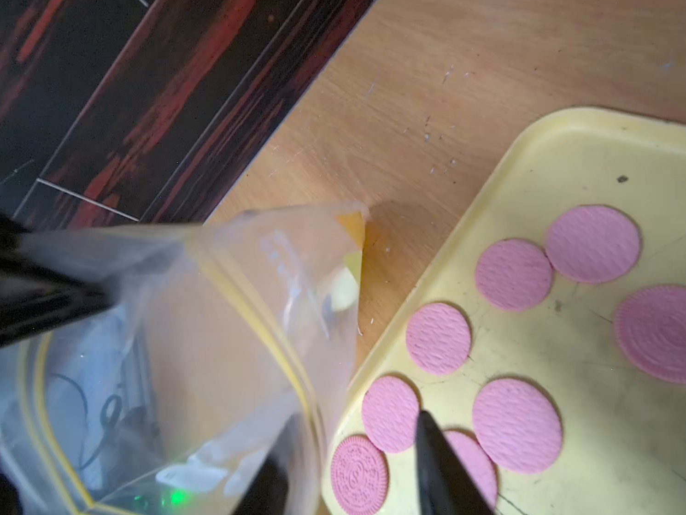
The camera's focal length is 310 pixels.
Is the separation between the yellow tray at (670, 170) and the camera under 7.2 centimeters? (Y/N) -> N
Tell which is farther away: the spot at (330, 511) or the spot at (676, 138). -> the spot at (330, 511)
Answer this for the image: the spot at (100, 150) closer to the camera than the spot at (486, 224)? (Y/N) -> N
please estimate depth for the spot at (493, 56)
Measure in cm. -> ~24.9 centimeters
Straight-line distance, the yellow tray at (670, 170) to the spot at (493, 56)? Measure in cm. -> ~15.0 centimeters
